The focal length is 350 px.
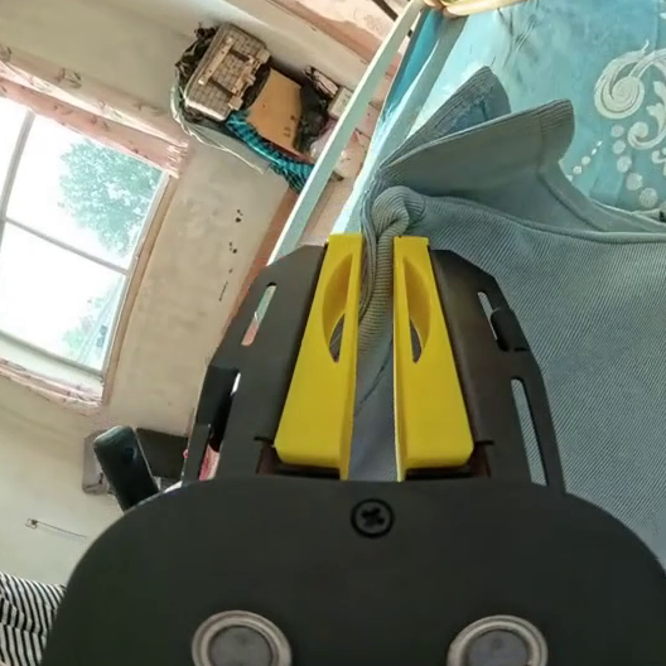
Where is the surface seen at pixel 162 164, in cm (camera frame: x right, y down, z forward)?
(-130.9, -117.8, 227.2)

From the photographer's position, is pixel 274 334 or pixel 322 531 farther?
pixel 274 334

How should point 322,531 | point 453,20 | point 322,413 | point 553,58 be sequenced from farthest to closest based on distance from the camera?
point 453,20
point 553,58
point 322,413
point 322,531

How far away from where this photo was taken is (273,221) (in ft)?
9.179

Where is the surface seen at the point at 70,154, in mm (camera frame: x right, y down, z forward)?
(-2184, -1280, 2175)

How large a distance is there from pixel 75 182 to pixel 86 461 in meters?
2.789

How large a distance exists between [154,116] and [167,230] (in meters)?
0.883

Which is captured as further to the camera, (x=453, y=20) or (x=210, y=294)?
(x=210, y=294)

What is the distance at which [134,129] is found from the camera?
2.076 m

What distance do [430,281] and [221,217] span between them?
2866 millimetres

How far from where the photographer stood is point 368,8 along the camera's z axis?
0.910 metres

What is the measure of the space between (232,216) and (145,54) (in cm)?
141.8

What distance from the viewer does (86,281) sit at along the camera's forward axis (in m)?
2.783

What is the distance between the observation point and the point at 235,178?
2.518 metres

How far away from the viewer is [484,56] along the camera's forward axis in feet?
1.426

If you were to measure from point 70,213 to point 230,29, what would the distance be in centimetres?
209.1

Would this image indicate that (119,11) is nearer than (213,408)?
No

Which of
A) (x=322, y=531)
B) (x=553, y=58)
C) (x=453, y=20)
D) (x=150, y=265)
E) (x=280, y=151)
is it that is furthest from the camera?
(x=150, y=265)

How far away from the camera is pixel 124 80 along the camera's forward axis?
6.032ft

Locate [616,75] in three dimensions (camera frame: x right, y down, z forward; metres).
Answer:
(0.315, -0.266, 0.237)

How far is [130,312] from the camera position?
9.385 feet

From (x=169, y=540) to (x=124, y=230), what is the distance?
3.239m

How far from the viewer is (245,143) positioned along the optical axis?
1.931 m
